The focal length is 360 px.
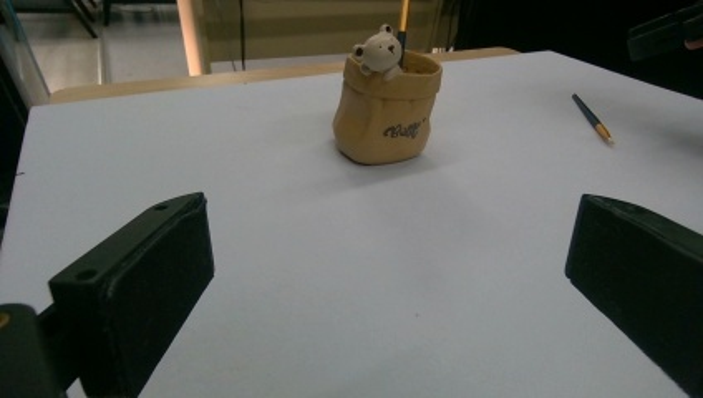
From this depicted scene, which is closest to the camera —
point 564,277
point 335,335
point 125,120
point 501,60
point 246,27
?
point 335,335

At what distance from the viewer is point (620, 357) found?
0.593 feet

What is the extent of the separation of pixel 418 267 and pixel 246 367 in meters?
0.110

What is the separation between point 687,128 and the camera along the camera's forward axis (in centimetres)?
43.6

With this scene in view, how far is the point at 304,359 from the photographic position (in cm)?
16.6

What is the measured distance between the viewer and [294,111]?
14.65 inches

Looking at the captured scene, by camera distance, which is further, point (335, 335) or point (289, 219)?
point (289, 219)

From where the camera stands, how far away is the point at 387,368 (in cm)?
16.6

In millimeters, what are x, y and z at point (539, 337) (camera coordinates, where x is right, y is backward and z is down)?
(98, -186, 72)

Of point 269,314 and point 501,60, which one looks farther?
point 501,60

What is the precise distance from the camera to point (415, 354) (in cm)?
17.3

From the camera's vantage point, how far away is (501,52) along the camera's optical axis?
725mm

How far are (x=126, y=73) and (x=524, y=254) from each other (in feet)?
8.486

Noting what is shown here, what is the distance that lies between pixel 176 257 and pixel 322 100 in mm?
353

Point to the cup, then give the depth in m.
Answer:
(385, 108), 0.272 m

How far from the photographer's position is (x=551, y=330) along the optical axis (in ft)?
0.622

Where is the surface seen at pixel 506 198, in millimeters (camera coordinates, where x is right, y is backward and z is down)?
(123, -284, 0)

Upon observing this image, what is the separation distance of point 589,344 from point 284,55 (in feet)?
5.498
